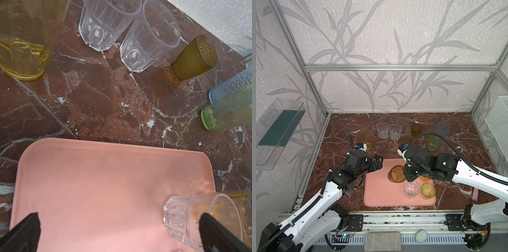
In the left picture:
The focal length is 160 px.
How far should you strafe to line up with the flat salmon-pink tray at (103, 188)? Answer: left by 2.4 cm
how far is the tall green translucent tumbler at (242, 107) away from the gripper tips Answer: about 36.8 cm
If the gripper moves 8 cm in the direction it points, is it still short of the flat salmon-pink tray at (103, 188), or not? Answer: yep
